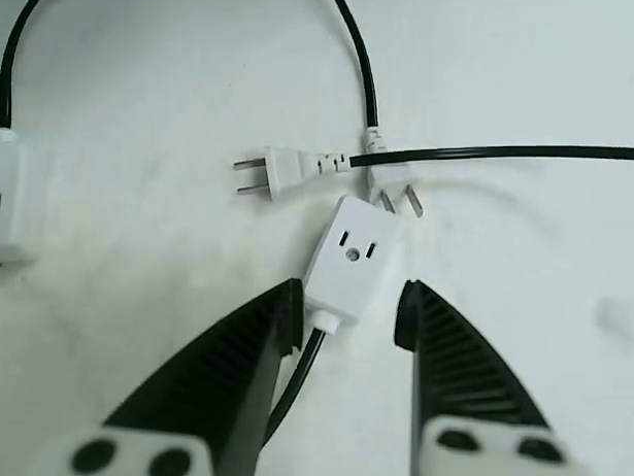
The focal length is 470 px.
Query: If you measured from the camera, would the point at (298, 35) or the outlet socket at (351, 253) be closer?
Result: outlet socket at (351, 253)
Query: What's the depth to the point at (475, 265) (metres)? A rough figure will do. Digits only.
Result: 0.22
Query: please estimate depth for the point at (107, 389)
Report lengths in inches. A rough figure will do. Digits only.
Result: 7
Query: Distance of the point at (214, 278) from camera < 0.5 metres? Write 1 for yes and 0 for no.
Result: 1
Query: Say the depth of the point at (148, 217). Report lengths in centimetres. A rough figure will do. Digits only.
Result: 21
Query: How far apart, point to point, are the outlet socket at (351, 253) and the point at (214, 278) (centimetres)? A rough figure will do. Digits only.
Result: 6
